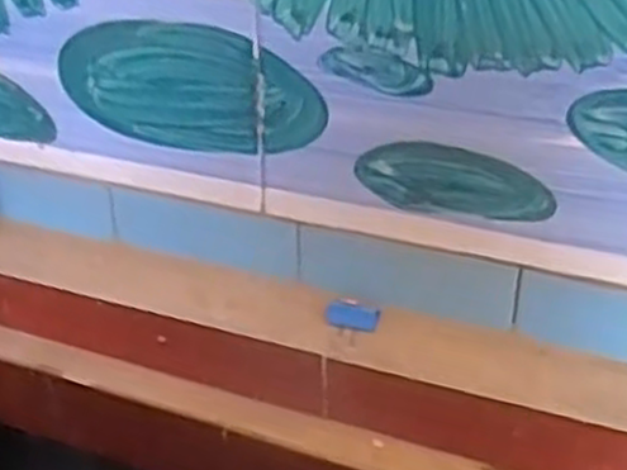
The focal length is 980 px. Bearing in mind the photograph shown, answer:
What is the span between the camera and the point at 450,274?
2.079 ft

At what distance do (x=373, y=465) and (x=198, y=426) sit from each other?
0.462ft

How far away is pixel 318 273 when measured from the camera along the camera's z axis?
0.67 meters

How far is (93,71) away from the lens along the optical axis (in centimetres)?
65.1

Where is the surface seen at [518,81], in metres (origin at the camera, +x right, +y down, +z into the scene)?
(0.109, -0.082, 0.548)

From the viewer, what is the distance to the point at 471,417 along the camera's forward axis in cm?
59.5

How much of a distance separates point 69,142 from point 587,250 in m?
0.36

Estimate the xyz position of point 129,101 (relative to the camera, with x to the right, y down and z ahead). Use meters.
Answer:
(-0.124, -0.088, 0.656)

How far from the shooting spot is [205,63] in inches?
24.34

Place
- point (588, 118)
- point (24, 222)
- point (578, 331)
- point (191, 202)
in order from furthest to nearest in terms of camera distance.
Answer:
1. point (24, 222)
2. point (191, 202)
3. point (578, 331)
4. point (588, 118)

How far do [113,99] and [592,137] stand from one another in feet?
1.01

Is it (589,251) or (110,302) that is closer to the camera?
(589,251)

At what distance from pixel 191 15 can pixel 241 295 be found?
195mm

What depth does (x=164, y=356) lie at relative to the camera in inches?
27.21

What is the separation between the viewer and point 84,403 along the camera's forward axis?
717 mm

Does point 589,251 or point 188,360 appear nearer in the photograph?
point 589,251

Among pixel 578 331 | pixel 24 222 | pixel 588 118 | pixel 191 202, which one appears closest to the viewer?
pixel 588 118

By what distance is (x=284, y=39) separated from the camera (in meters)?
0.59

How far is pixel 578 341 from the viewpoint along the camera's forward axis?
618 mm

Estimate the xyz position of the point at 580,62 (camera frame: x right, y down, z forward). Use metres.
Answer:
(0.137, -0.088, 0.530)

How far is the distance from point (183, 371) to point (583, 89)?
33.0cm

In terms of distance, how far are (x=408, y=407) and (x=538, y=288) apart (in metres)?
0.11
